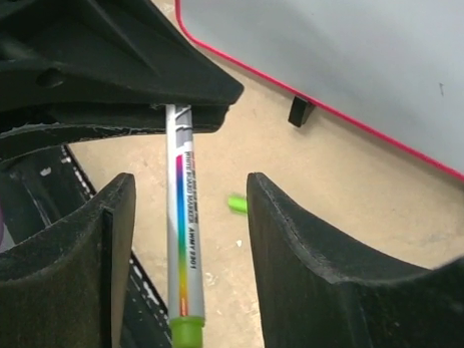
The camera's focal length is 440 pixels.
The horizontal offset in the image from the tool tip to the whiteboard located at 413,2 is 14.1 centimeters right.
The horizontal offset in the image from the tool tip to the small green cap located at 185,326 is 0.1 centimeters left.
In the gripper's forward direction, the gap from the tips to the whiteboard measures 15.7 centimeters.
